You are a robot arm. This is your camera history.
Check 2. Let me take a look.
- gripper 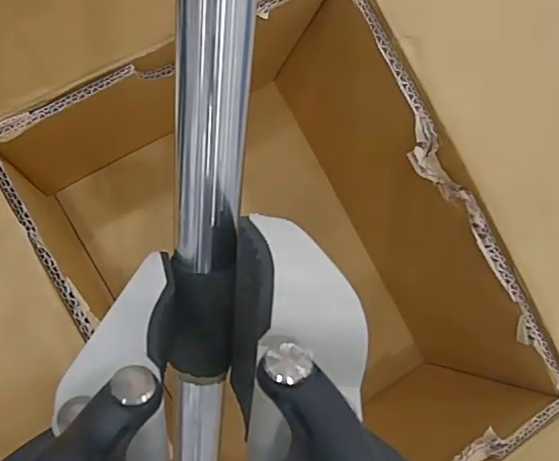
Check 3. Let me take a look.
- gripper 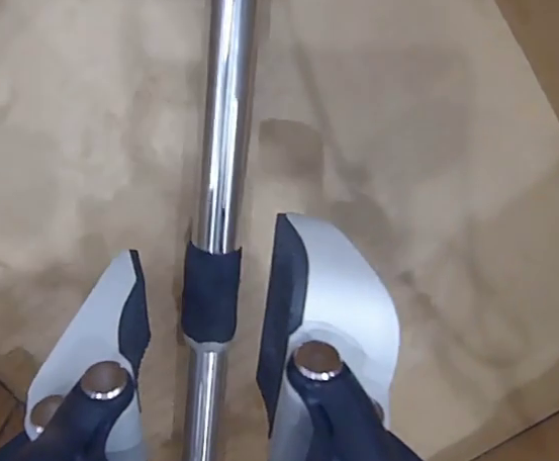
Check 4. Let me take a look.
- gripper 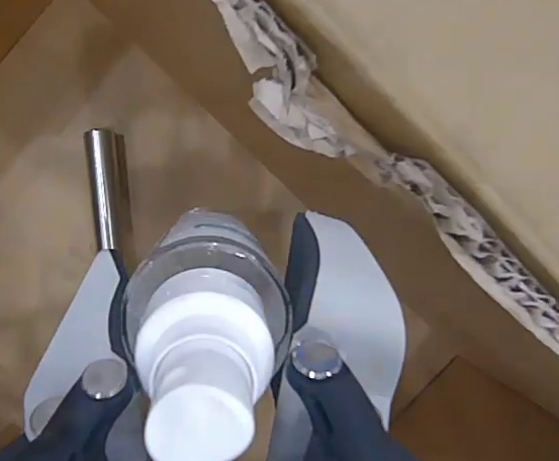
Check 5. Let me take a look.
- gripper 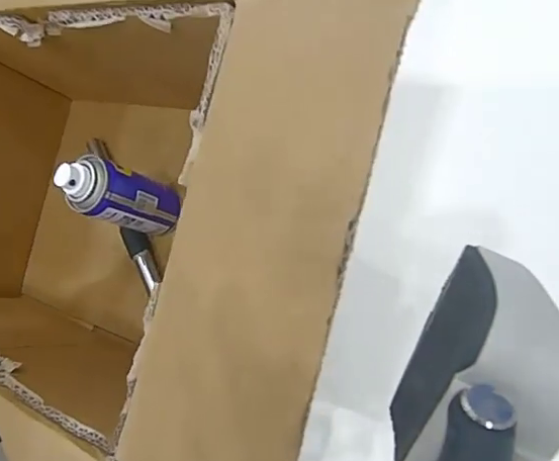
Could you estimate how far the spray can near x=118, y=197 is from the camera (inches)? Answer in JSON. {"estimate_in": 13.8}
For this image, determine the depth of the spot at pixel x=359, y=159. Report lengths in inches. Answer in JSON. {"estimate_in": 5.4}
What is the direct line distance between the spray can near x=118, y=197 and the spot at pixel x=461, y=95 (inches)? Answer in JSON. {"estimate_in": 9.8}
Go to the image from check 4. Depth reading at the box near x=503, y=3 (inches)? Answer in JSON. {"estimate_in": 4.2}
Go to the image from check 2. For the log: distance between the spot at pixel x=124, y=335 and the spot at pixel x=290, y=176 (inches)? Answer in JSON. {"estimate_in": 13.6}
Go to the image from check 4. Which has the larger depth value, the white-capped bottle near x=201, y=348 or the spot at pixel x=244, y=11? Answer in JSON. {"estimate": "spot at pixel x=244, y=11"}
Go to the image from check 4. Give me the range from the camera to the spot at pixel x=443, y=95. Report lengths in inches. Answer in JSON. {"estimate_in": 4.3}
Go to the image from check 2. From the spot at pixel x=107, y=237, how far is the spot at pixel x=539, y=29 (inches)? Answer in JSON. {"estimate_in": 13.4}
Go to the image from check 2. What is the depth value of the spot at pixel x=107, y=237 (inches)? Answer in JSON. {"estimate_in": 15.3}
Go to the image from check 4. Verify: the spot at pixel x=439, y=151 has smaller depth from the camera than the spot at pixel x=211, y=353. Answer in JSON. {"estimate": false}
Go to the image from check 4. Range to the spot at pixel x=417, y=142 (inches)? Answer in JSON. {"estimate_in": 4.5}
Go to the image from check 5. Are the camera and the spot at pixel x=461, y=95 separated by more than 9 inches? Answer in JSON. {"estimate": true}
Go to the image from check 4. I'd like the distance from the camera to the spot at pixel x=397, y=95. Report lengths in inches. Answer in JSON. {"estimate_in": 4.3}
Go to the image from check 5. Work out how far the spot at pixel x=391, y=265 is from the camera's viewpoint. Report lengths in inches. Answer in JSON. {"estimate_in": 13.5}
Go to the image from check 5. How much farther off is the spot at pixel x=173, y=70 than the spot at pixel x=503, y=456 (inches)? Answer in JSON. {"estimate_in": 10.4}
